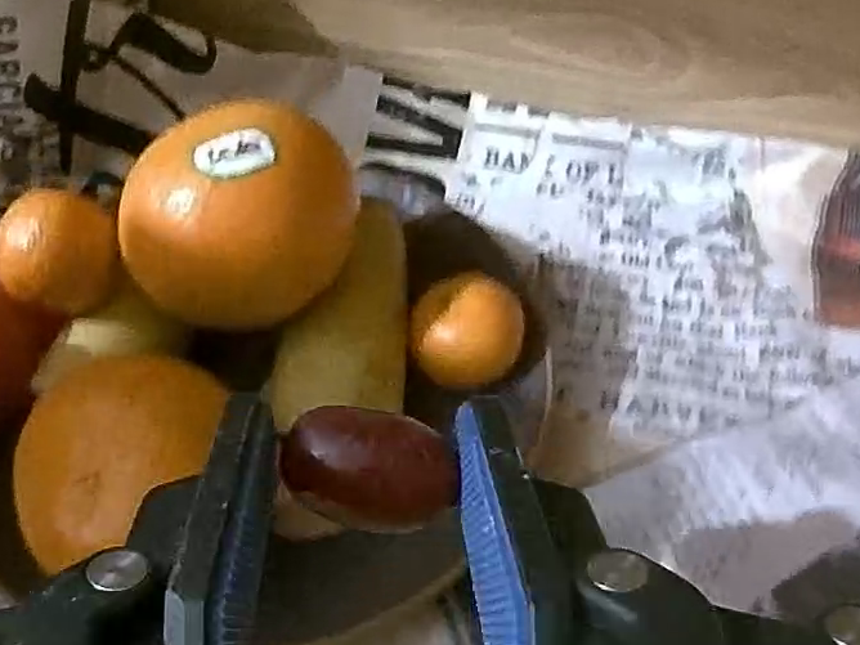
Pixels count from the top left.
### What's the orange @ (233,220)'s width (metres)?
0.064 m.

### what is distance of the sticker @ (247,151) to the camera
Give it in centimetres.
19.4 cm.

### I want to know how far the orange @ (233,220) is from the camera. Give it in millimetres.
191 mm.

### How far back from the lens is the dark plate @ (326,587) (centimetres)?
18.2 cm.

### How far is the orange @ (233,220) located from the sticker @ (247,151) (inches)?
0.7 in.

